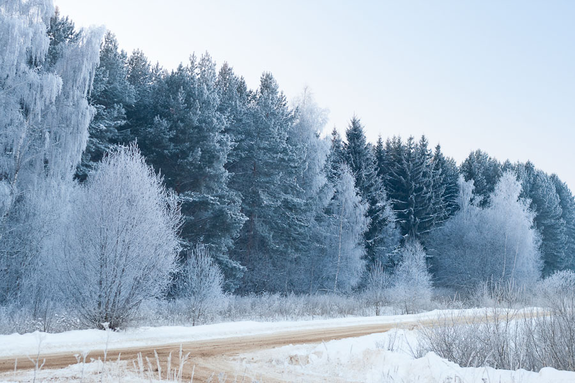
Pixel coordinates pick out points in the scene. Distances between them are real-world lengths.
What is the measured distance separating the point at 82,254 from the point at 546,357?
13.4m

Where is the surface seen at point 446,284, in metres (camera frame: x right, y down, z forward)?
(16.04, 9.35, 47.41)

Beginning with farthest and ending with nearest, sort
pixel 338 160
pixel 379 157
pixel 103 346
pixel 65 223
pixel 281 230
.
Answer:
pixel 379 157 → pixel 338 160 → pixel 281 230 → pixel 65 223 → pixel 103 346

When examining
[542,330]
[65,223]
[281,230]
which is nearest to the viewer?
[542,330]

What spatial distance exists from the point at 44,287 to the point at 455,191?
46.5 meters

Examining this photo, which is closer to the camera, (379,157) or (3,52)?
(3,52)

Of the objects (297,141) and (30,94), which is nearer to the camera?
(30,94)

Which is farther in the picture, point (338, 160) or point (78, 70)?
point (338, 160)

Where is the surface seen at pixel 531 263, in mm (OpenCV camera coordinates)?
(23728, 6997, 45875)

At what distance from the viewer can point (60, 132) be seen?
72.7 ft

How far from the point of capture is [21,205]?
70.0 ft

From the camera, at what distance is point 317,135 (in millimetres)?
41344

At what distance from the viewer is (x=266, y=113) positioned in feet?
121

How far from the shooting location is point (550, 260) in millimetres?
58062

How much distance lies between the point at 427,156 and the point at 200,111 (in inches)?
1167

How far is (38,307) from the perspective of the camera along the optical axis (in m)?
17.6

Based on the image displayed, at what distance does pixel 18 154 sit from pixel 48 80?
3.54 meters

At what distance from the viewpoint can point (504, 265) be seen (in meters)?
44.2

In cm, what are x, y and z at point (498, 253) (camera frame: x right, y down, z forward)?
(2016, 589, 4500)

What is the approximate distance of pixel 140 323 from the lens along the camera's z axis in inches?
634

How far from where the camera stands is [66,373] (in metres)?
7.74

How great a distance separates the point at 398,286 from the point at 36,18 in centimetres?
2641

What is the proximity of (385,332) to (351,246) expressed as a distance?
2151 centimetres
